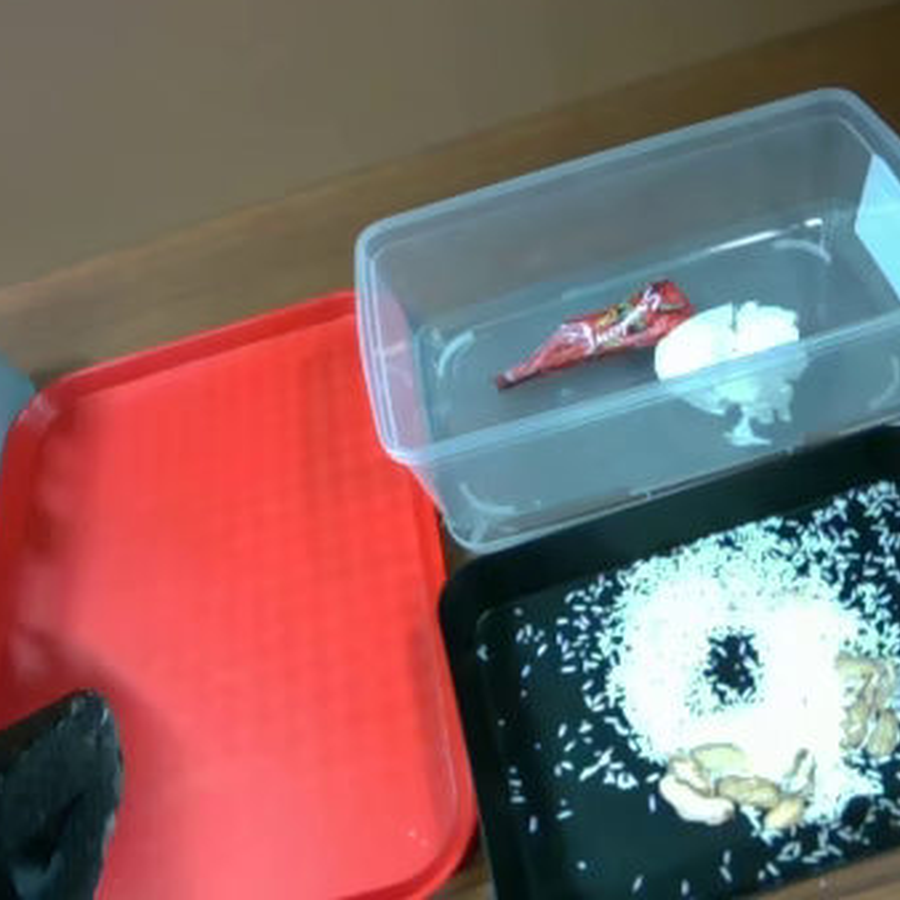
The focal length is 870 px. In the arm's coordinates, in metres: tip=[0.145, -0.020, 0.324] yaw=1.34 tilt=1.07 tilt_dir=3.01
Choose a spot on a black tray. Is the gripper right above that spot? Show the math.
Black tray: at (637, 842)
Spot straight below the gripper: below the image
Offset right in the image ≈ -0.013 m
Offset up in the image ≈ 0.049 m
Image right, in the arm's axes = (cos(yaw), sin(yaw)) = (cos(1.34), sin(1.34)) = (0.229, 0.973)
Image up, in the arm's axes = (-sin(yaw), cos(yaw)) = (-0.973, 0.229)
Move = offset right × image right + offset up × image up = -0.013 × (0.229, 0.973) + 0.049 × (-0.973, 0.229) = (-0.051, -0.001) m
Goal = tip + move = (0.145, -0.020) + (-0.051, -0.001) = (0.094, -0.021) m
Distance to move = √((-0.051)² + (-0.001)²) = 0.051 m
Lined up (within 0.02 m)? 0.051 ≥ 0.02, so no
